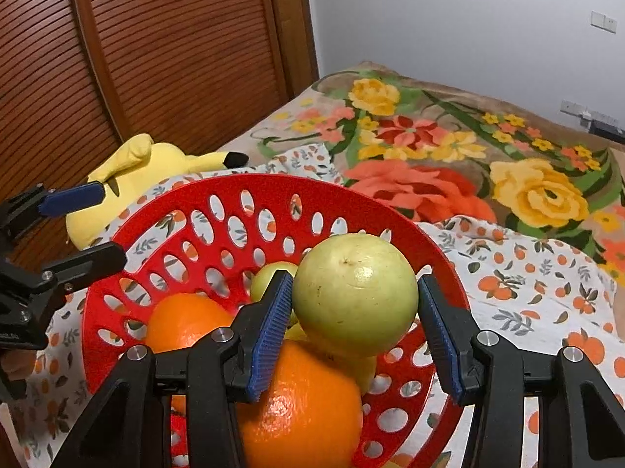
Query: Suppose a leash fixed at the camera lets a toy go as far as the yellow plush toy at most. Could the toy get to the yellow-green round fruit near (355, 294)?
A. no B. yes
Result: B
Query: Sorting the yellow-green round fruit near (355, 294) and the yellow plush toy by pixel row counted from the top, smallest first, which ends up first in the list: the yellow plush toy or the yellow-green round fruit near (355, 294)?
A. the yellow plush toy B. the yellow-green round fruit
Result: A
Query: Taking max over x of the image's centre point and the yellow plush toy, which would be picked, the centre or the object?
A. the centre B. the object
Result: A
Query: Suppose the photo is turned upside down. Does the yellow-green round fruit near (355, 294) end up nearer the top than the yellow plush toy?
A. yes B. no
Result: A
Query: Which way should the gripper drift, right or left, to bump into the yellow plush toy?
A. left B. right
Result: A
